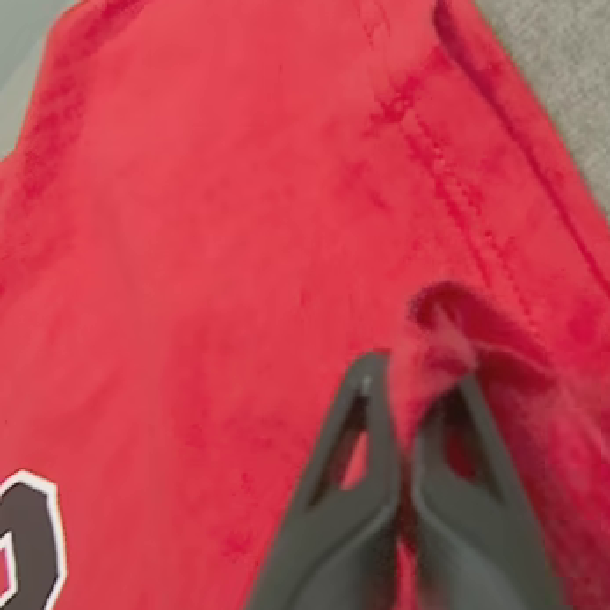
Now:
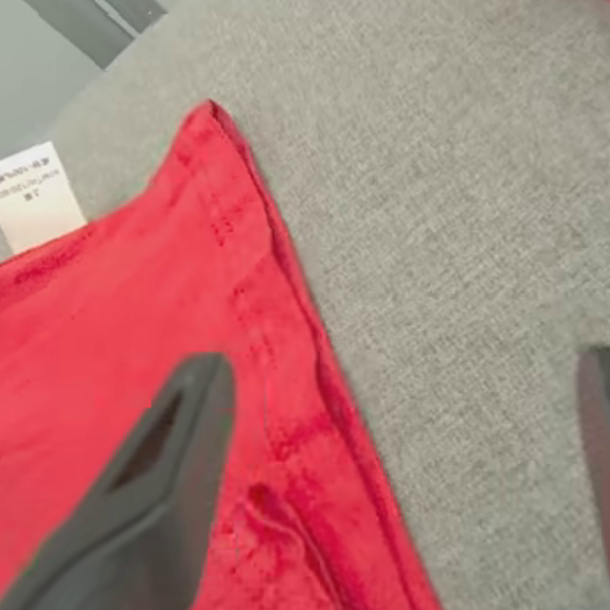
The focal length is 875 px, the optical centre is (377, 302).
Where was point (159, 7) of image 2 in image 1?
out of view
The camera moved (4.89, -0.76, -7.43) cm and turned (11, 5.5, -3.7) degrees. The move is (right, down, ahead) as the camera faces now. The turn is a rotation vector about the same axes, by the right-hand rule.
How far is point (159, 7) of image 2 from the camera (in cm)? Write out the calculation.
Same point in image 1: out of view, so can't triangulate
Depth by eye ≈ 71.8 cm
